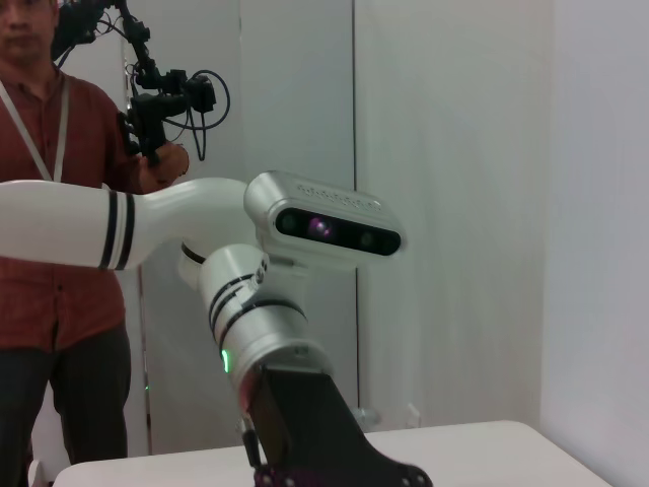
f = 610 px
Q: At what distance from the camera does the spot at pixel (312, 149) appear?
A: 1.98m
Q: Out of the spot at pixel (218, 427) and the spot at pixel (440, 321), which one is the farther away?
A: the spot at pixel (218, 427)
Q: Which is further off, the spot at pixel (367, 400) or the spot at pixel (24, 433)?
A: the spot at pixel (367, 400)
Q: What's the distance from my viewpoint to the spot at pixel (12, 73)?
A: 1.16m
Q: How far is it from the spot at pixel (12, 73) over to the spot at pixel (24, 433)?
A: 0.70m
